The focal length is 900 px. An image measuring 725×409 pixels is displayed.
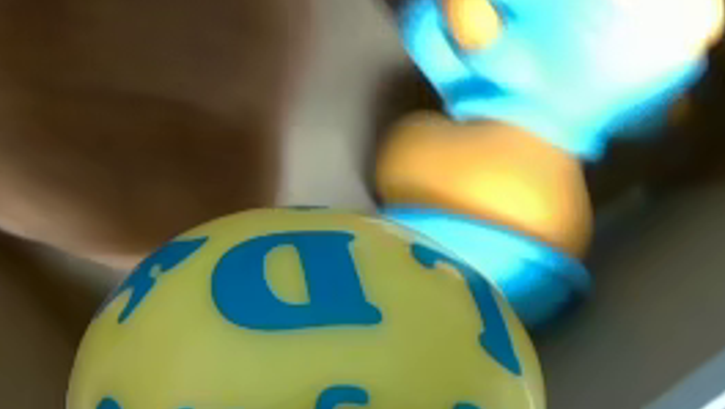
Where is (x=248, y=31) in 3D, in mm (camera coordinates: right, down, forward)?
(-21, -32, 168)

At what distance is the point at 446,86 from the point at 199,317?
134 millimetres

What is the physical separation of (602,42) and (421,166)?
0.151 feet

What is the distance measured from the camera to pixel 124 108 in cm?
16.0

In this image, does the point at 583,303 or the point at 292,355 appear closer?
the point at 292,355

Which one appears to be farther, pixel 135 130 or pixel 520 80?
pixel 520 80

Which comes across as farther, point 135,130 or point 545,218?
point 545,218

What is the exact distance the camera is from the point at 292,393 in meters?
0.08

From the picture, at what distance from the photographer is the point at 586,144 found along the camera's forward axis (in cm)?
20.7

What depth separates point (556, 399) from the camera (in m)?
0.18

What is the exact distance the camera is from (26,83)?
155 millimetres

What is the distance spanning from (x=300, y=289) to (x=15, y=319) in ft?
0.45

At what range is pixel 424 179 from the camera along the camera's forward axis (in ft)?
0.67

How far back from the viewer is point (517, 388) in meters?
0.09

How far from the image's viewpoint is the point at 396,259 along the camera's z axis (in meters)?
0.09

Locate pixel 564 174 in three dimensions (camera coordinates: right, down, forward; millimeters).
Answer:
(45, -6, 205)

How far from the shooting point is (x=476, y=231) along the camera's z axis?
19.8 cm

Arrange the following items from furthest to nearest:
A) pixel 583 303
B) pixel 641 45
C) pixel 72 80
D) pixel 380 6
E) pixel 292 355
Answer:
pixel 380 6 > pixel 583 303 > pixel 641 45 > pixel 72 80 > pixel 292 355

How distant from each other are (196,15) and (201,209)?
3.5cm

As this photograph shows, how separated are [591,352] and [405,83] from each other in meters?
0.09

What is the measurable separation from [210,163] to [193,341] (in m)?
0.09

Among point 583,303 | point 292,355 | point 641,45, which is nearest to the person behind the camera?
point 292,355

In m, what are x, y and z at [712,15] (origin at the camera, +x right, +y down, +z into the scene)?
(0.072, -0.039, 0.194)
